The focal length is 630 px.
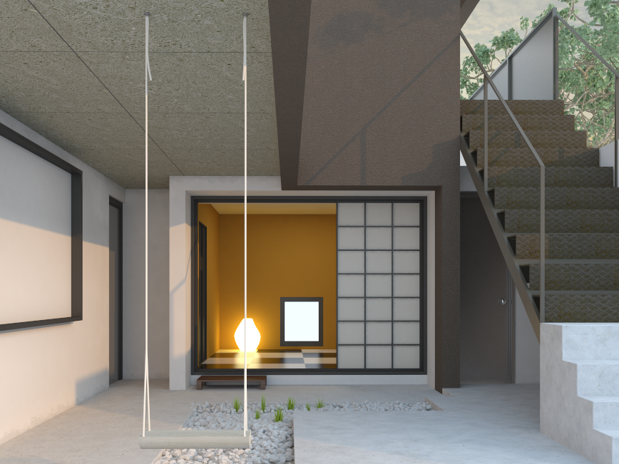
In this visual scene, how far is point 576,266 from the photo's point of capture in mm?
4477

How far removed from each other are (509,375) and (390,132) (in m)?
2.79

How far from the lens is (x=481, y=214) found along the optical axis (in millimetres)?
6663

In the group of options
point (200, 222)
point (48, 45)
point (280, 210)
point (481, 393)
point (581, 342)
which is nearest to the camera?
point (48, 45)

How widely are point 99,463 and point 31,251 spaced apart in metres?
1.74

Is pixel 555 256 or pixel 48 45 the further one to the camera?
pixel 555 256

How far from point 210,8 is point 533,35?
19.1ft

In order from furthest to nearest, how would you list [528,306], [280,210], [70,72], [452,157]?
[280,210]
[452,157]
[528,306]
[70,72]

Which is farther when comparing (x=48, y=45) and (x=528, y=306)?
(x=528, y=306)

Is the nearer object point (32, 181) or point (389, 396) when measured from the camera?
point (32, 181)

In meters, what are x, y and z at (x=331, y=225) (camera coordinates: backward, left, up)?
(-9.68, -0.34, 0.09)

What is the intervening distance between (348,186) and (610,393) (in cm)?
329

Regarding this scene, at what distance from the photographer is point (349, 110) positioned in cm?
629

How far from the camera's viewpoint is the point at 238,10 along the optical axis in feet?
9.06

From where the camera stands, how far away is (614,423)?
11.2 ft

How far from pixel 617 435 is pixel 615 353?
733 millimetres

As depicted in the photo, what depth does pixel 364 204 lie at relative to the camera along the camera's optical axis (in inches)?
275

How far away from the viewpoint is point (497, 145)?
6064 mm

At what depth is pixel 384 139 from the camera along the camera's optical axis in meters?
6.27

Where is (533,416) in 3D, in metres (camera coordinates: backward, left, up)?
(-4.65, -1.69, -1.39)

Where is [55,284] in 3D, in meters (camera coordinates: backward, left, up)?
(-4.97, 2.02, -0.42)

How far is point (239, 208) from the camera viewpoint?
29.6 ft

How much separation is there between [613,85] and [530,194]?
7.20 metres
